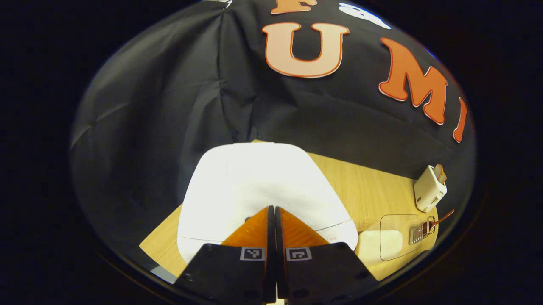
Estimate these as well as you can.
* **which farther the spot at pixel [249, 128] vs the spot at pixel [279, 123]:** the spot at pixel [249, 128]
* **range to the spot at pixel [368, 98]:** 13.2 inches
* **depth to the spot at pixel [366, 85]:** 12.0 inches
* **the spot at pixel [261, 59] distance from lens:** 17.2 inches
* **the spot at pixel [158, 153] camera range:** 18.2 inches
* **range the spot at pixel [158, 153] to the spot at pixel [249, 128]:** 18.6 inches
* **the spot at pixel [163, 131] camera depth:** 17.9 inches
